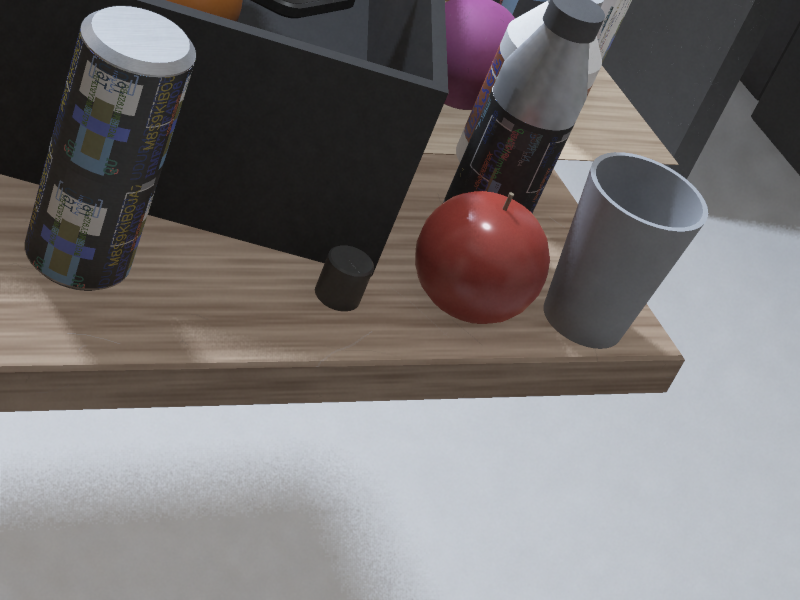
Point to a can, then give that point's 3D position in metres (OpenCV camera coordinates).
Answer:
[108,146], at (-0.132, -0.070, 0.788)

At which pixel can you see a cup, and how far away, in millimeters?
[620, 246], 901 millimeters

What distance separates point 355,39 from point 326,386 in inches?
12.75

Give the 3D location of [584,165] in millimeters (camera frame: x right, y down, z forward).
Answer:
(289, -211, 2723)

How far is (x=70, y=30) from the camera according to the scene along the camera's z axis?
33.13 inches

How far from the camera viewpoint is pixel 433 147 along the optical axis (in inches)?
41.56

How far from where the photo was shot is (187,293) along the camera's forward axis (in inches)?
34.24

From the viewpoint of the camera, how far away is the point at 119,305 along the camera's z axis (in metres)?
0.845

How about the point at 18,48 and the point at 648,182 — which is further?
the point at 648,182

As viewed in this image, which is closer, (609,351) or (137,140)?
(137,140)

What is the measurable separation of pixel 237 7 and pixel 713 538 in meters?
1.306

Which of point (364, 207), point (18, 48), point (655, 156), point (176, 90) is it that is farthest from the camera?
point (655, 156)

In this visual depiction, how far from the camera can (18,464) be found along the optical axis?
1835 millimetres

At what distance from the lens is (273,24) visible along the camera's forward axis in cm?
110.0

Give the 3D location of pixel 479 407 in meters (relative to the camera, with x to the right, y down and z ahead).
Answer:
(0.099, 0.134, 2.169)

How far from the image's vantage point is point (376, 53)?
1.073m

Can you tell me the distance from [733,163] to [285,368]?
7.037 ft

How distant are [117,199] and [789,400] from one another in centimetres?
174.7

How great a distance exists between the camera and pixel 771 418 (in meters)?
2.362
